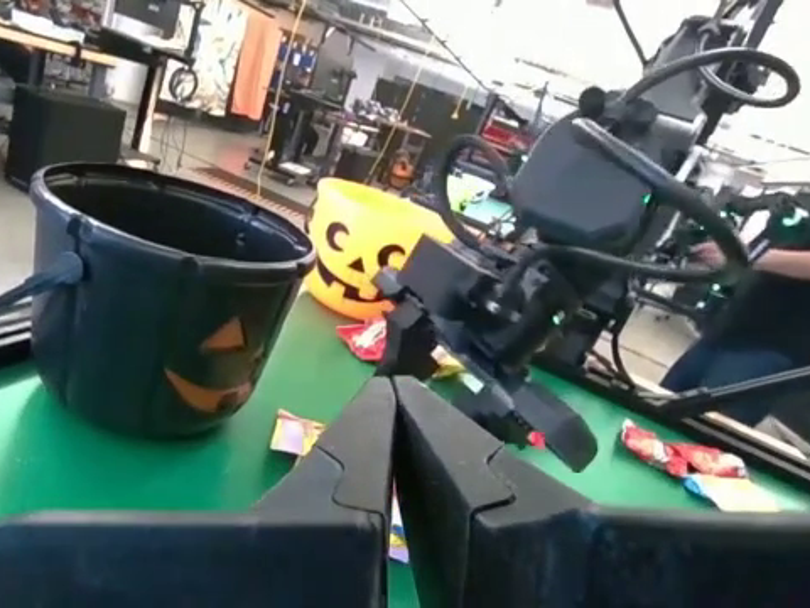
Prompt: If the gripper moves 20 cm in the direction it points, is it still short of the black bucket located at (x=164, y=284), or not? (yes/no)
Response: No.

Prompt: How far left/right must the TCP travel to sit in line with the black bucket?
Response: Left 10.2 cm.

